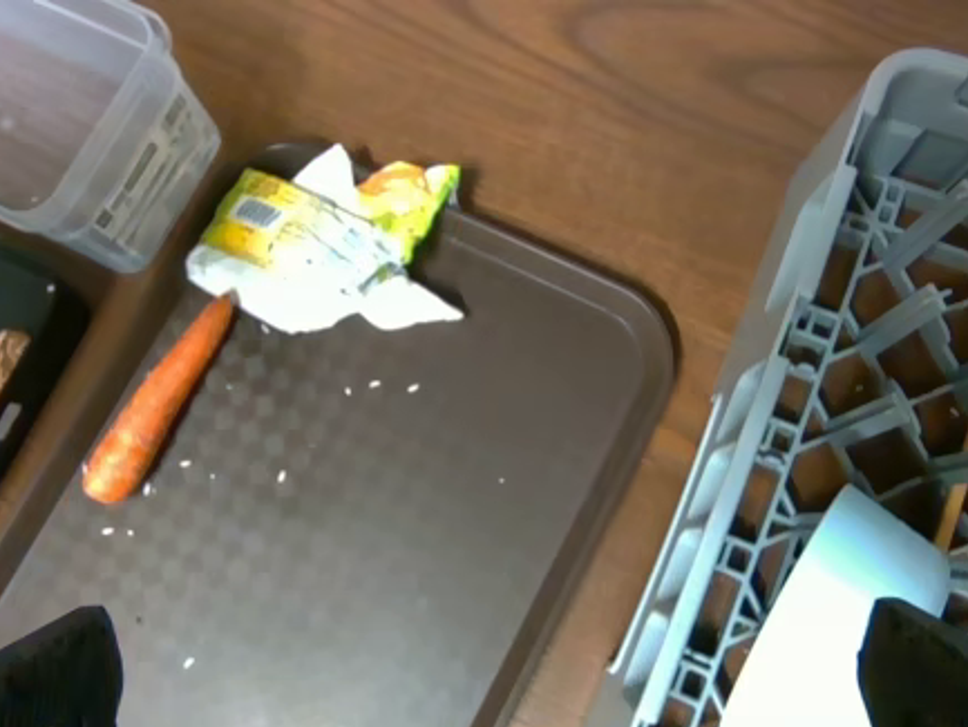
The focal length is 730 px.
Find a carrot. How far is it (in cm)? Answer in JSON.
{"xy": [128, 448], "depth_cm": 40.0}
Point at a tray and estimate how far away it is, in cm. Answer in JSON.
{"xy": [331, 571], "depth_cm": 40.1}
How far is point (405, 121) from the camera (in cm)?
45.8
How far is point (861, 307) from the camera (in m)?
0.406
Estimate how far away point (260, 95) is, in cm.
47.2
